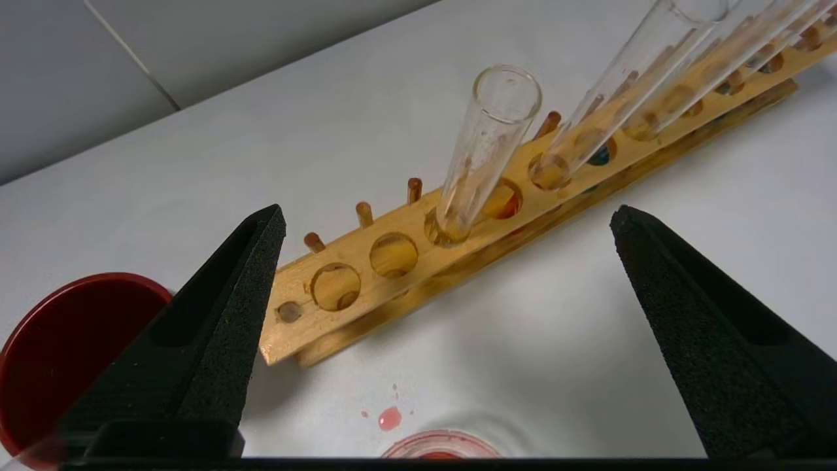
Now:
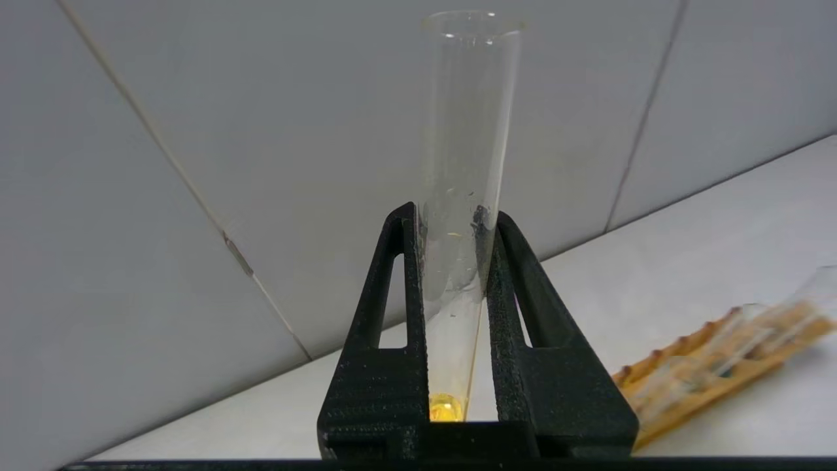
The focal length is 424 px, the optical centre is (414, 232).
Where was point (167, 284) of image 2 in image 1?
out of view
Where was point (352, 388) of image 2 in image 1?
on the gripper
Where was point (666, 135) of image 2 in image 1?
out of view
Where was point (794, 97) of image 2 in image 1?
out of view
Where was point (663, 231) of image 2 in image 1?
out of view
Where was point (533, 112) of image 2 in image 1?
out of view
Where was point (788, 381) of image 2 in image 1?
[791, 107]
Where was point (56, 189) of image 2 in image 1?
out of view
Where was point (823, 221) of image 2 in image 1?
out of view
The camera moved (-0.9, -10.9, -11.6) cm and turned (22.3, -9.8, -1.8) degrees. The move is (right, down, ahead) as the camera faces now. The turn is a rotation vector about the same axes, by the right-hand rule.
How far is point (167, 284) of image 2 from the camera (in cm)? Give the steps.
Match in image 1: out of view, so can't triangulate
Depth ≈ 33.4 cm
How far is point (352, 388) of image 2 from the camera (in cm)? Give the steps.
Match in image 1: it moves with the camera, so can't triangulate
Depth ≈ 7.4 cm
